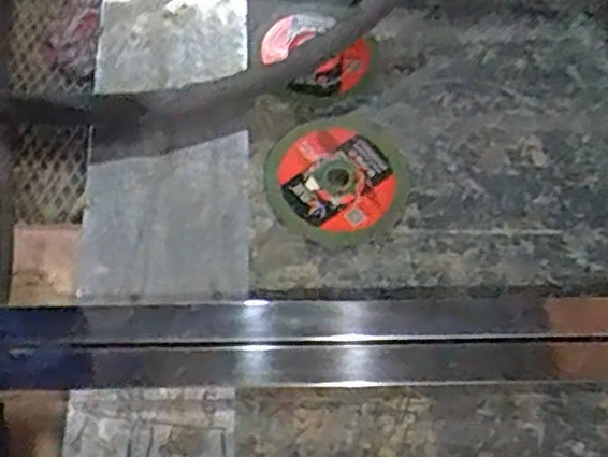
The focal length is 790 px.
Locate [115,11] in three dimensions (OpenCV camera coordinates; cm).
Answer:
(-14.3, -16.4, 59.9)

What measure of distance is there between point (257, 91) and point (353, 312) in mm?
193

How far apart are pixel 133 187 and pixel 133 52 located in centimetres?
11.8

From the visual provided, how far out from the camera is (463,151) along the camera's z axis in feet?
1.941

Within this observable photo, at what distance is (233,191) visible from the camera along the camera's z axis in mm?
544

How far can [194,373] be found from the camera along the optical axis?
461 mm

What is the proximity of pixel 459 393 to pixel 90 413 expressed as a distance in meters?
0.229

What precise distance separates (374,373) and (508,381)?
8.0 cm

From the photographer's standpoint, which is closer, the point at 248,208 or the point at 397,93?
the point at 248,208

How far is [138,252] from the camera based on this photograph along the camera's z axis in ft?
1.714

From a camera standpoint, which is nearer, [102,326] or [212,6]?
[102,326]

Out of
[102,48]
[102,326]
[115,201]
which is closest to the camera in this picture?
[102,326]

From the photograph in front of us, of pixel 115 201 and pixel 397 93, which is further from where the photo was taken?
pixel 397 93

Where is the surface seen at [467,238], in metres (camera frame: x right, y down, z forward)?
(0.114, 0.007, 0.560)

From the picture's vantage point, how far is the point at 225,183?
54.7 centimetres

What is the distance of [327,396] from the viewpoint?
0.493 meters

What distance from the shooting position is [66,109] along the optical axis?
55.6cm

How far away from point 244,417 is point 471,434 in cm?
14.1

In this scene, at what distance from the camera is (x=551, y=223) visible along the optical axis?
22.71 inches

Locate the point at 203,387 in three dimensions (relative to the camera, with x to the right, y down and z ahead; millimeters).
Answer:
(-60, 95, 470)

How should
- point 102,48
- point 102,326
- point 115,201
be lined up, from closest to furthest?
point 102,326 < point 115,201 < point 102,48

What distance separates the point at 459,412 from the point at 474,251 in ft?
0.381

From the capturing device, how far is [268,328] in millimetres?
476
